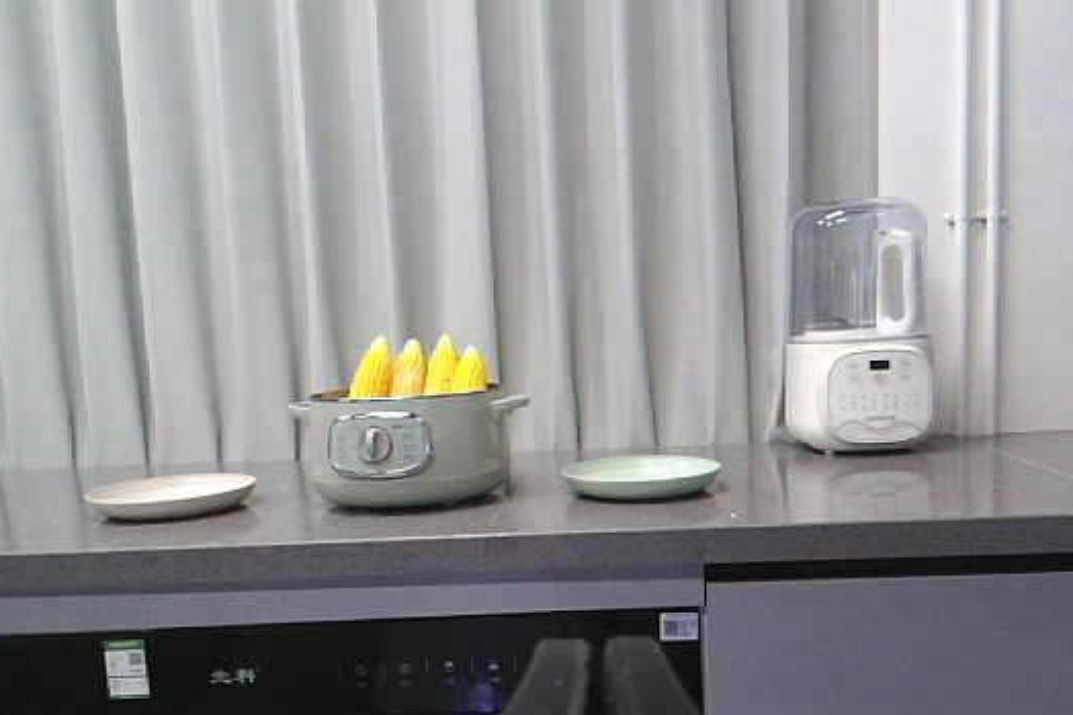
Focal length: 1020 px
Measured from the camera, the closer of the white blender at pixel (x=856, y=388) and the pot at pixel (x=383, y=451) is the pot.
The physical length of the white blender at pixel (x=856, y=388) comes to roughly thirty-five centimetres.
